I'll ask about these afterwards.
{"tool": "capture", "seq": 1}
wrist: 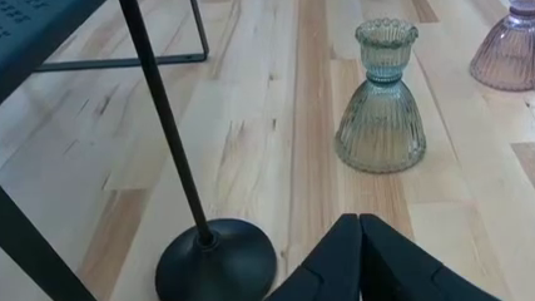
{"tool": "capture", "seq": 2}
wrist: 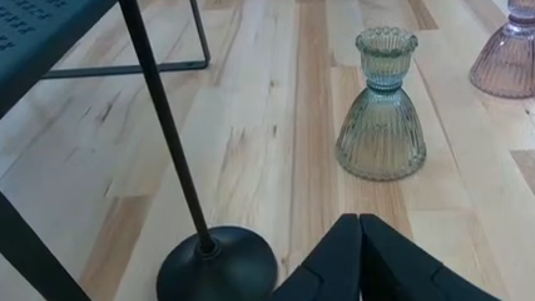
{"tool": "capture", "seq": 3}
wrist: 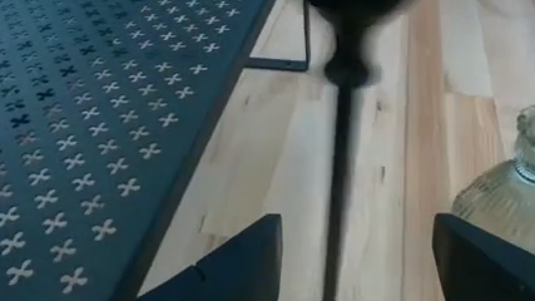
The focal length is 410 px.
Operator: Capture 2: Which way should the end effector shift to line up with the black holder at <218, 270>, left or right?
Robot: left
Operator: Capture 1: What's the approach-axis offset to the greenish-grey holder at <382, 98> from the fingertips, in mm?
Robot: ~188 mm
